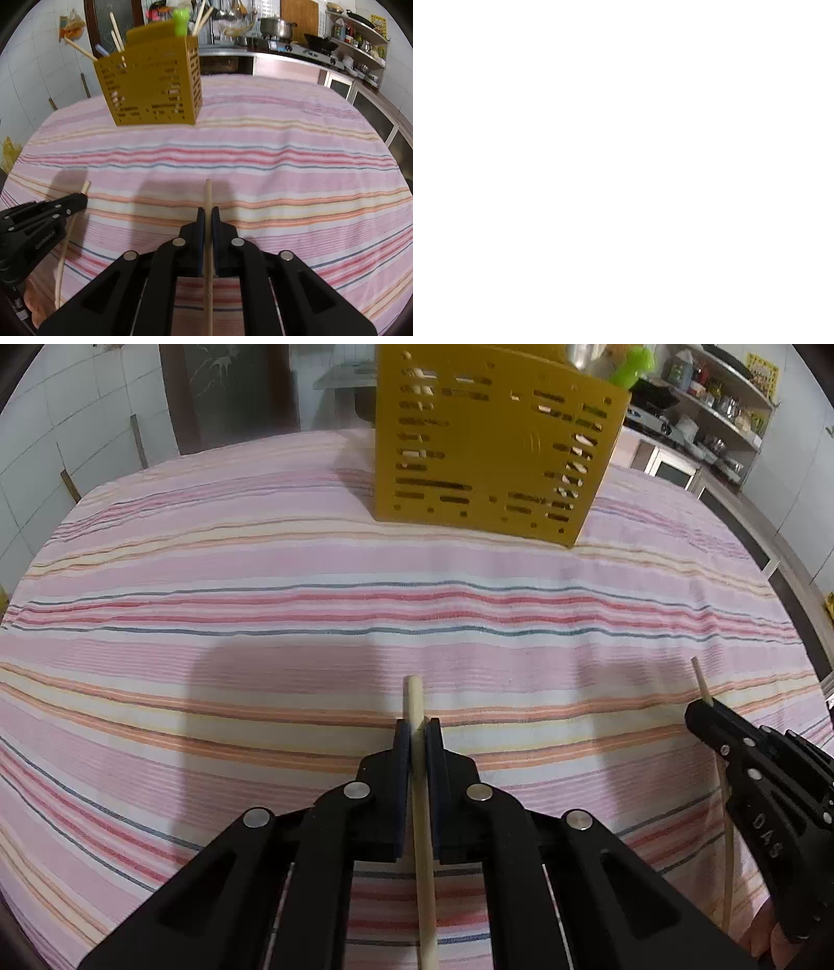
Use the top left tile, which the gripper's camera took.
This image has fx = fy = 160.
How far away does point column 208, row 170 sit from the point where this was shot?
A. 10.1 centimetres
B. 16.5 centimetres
B.
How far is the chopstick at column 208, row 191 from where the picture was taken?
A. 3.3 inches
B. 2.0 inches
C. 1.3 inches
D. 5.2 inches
D.
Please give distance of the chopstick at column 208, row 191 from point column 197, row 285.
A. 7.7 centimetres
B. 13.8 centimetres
A.
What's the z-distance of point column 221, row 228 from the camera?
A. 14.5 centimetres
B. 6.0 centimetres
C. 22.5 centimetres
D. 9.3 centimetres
D.
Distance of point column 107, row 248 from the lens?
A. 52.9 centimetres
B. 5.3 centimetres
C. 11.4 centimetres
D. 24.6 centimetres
C.
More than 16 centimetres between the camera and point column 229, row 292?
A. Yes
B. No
B.
